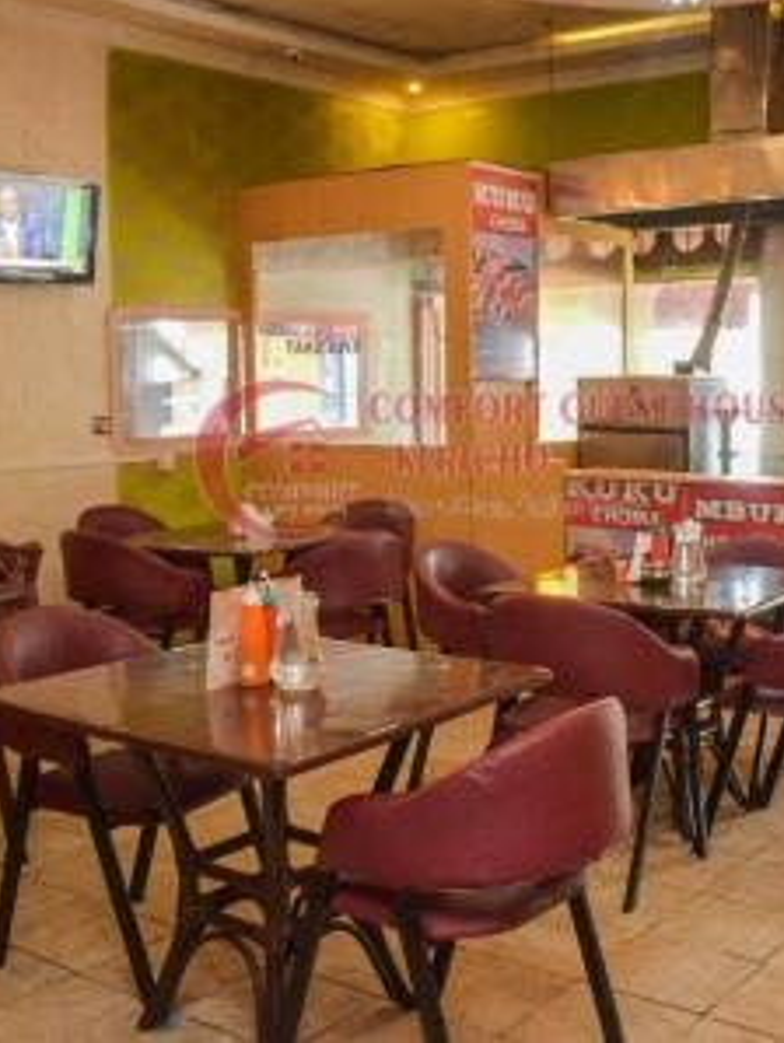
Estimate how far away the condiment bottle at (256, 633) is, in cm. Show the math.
Edge pixels: (259, 580), (254, 687)
Actual span ≈ 22.2 cm
Span in the image = √((259 - 254)² + (687 - 580)²) = 107 px
Focal length ≈ 1330 px
Depth = focal length × actual span / span in the image = 1330 × 22.2 / 107 = 275.9 cm
